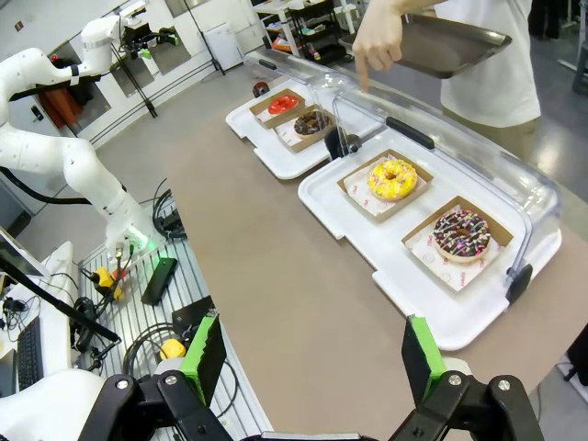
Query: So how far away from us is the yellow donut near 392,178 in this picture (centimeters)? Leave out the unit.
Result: 63.8
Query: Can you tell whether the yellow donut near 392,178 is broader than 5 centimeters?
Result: yes
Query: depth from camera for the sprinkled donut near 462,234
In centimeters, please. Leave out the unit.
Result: 48.5
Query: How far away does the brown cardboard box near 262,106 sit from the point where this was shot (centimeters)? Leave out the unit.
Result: 98.8
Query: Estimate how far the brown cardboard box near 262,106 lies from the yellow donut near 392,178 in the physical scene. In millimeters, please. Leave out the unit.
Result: 538
